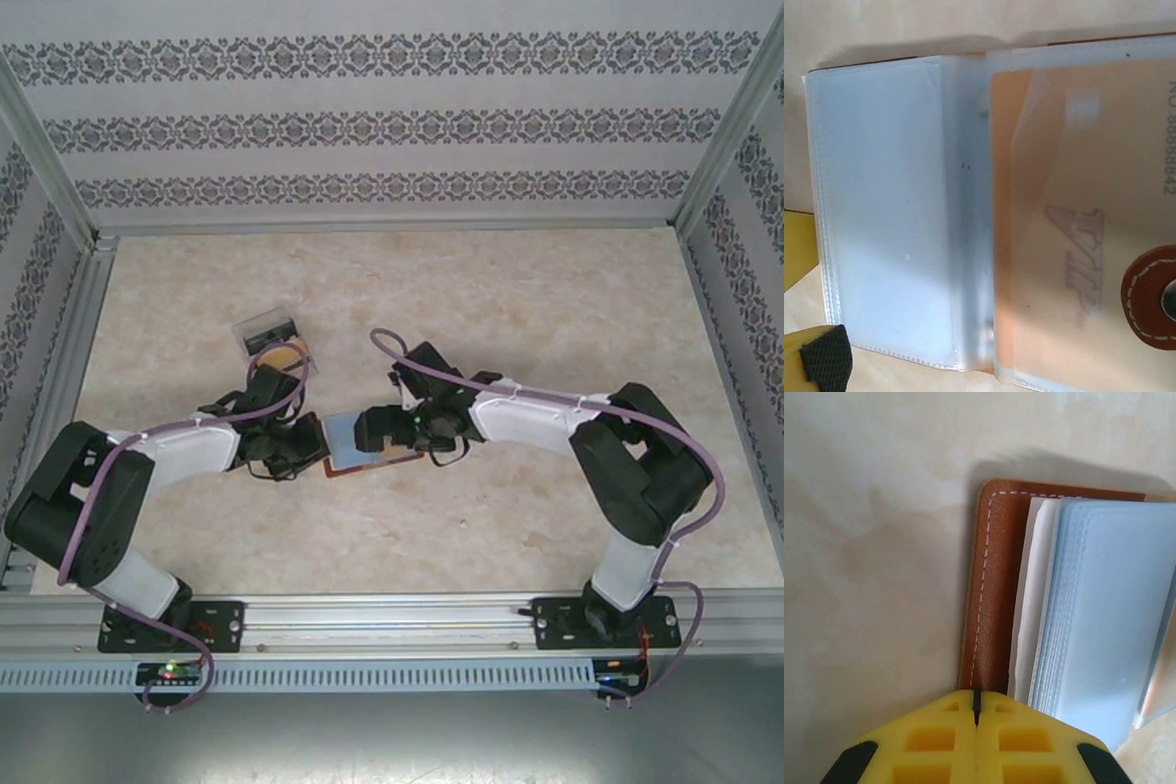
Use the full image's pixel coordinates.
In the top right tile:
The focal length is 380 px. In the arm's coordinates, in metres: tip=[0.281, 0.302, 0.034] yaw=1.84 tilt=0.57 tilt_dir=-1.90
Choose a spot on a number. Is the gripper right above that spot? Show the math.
Number: pixel (1171, 149)
Where the gripper would land: (1050, 328)
Offset right in the image ≈ 0.029 m
Offset up in the image ≈ 0.048 m
Image right, in the arm's axes = (cos(yaw), sin(yaw)) = (cos(1.84), sin(1.84)) = (-0.266, 0.964)
Image up, in the arm's axes = (-sin(yaw), cos(yaw)) = (-0.964, -0.266)
Move = offset right × image right + offset up × image up = 0.029 × (-0.266, 0.964) + 0.048 × (-0.964, -0.266) = (-0.054, 0.015) m
Target = tip + move = (0.281, 0.302) + (-0.054, 0.015) = (0.227, 0.317) m
Length of the move = √((-0.054)² + 0.015²) = 0.056 m
Lined up (within 0.02 m)? 0.056 ≥ 0.02, so no
